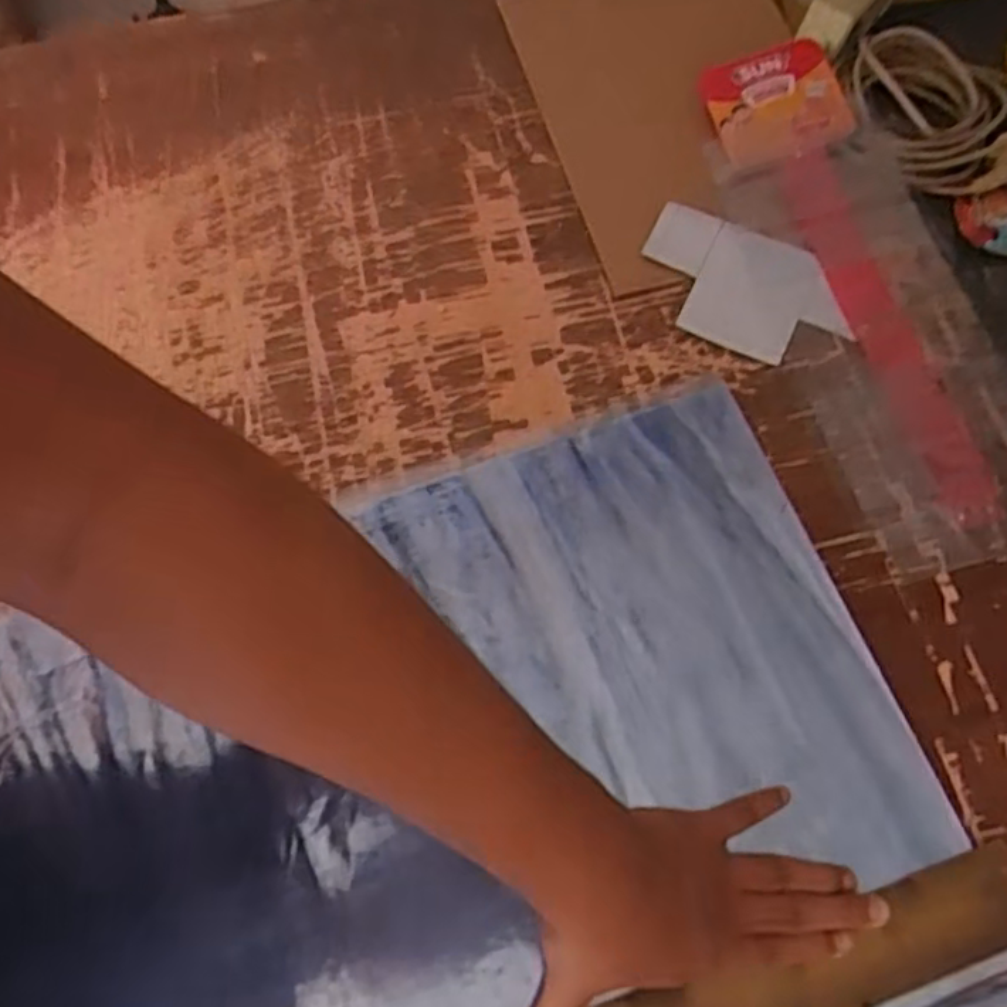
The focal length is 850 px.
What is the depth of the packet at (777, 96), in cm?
67.8
